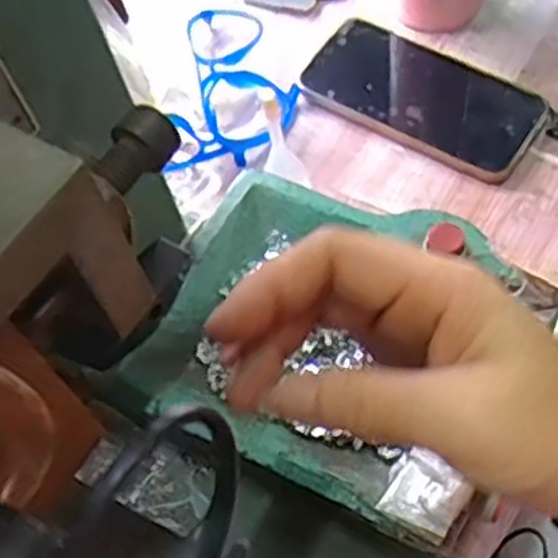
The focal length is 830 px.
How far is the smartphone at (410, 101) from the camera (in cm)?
55.7
